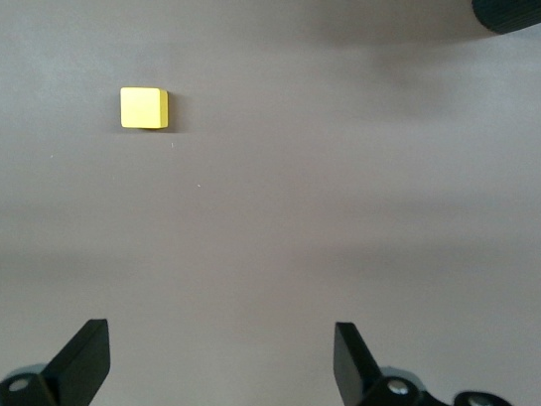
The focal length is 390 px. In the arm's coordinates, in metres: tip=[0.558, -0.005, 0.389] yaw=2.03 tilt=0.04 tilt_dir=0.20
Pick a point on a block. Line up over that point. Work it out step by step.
Block: pixel (143, 105)
Where the gripper would land: (243, 190)
Error right in the picture ≈ -0.119 m
Error up in the picture ≈ 0.117 m
Picture right, in the arm's axes = (cos(yaw), sin(yaw)) = (cos(2.03), sin(2.03)) = (-0.443, 0.896)
Picture up, in the arm's axes = (-sin(yaw), cos(yaw)) = (-0.896, -0.443)
Move = error right * picture right + error up * picture up = -0.119 * (-0.443, 0.896) + 0.117 * (-0.896, -0.443) = (-0.052, -0.158) m
New position = tip + move = (0.558, -0.005) + (-0.052, -0.158) = (0.506, -0.163) m
Length of the move = sqrt((-0.052)^2 + (-0.158)^2) = 0.166 m
Lined up before moving (within 0.02 m)? 0.166 >= 0.02, so no
